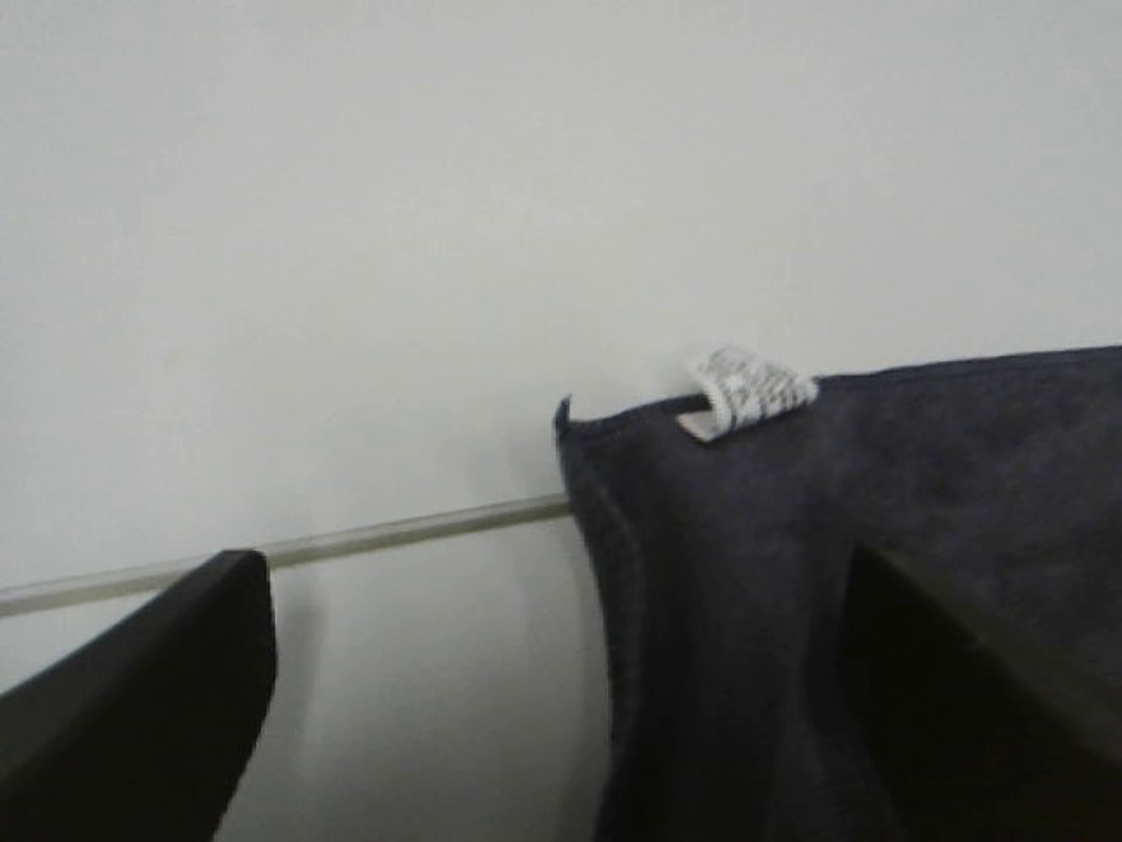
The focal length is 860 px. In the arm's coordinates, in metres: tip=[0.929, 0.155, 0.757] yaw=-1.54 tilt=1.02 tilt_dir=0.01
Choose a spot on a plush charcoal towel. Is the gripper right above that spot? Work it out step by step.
Plush charcoal towel: pixel (979, 465)
Going straight down, the gripper lands at: (545, 706)
Offset right in the image ≈ 0.096 m
Offset up in the image ≈ 0.054 m
Image right, in the arm's axes = (cos(yaw), sin(yaw)) = (cos(-1.54), sin(-1.54)) = (0.031, -1.000)
Image up, in the arm's axes = (-sin(yaw), cos(yaw)) = (1.000, 0.031)
Move = offset right × image right + offset up × image up = 0.096 × (0.031, -1.000) + 0.054 × (1.000, 0.031) = (0.057, -0.094) m
New position = tip + move = (0.929, 0.155) + (0.057, -0.094) = (0.986, 0.061) m
Length of the move = √(0.057² + (-0.094)²) = 0.110 m
Lined up (within 0.02 m)? 0.110 ≥ 0.02, so no
